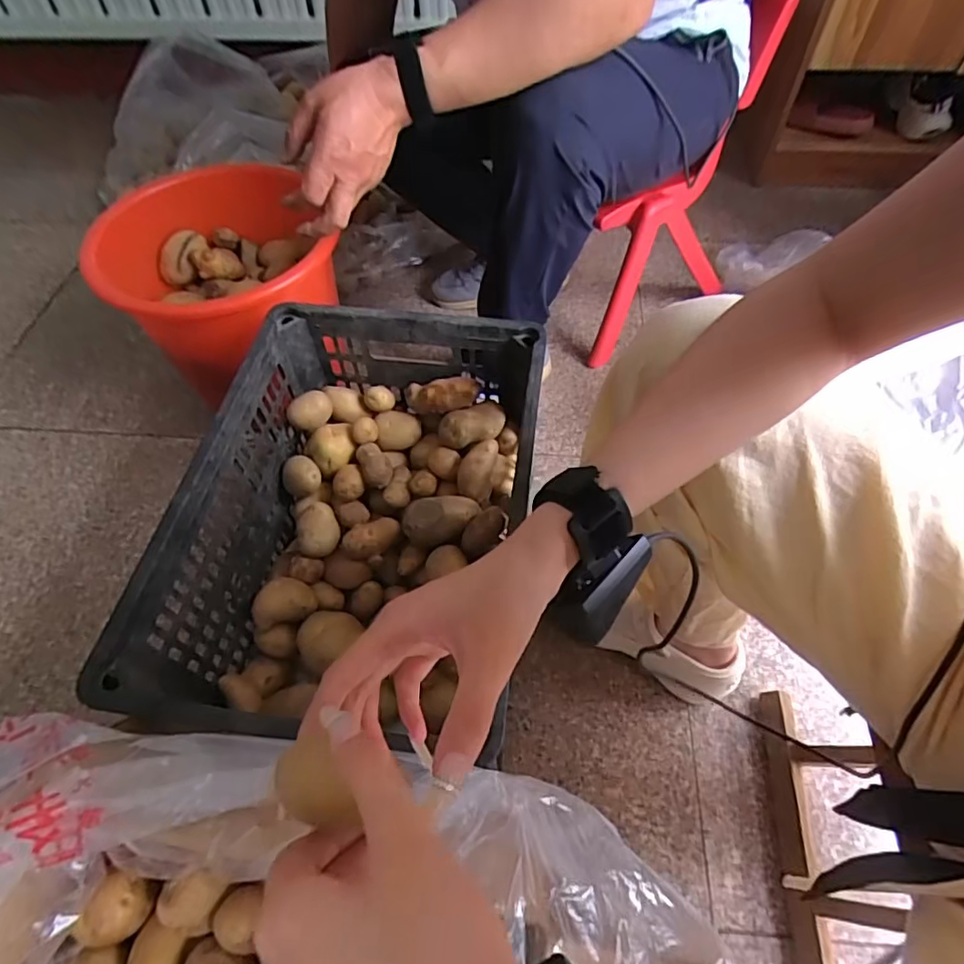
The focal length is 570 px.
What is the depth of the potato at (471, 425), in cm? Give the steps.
Endpoints: (437, 437), (504, 414)
True span ≈ 9.2 cm
Span in pixels = √((504 - 437)² + (437 - 414)²) = 71 px
Depth = focal length · true span / span in pixels = 570 · 9.2 / 71 = 73.9 cm
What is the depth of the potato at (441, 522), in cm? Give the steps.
Endpoints: (402, 532), (480, 507)
True span ≈ 10.1 cm
Span in pixels = √((480 - 402)² + (532 - 507)²) = 82 px
Depth = focal length · true span / span in pixels = 570 · 10.1 / 82 = 70.2 cm
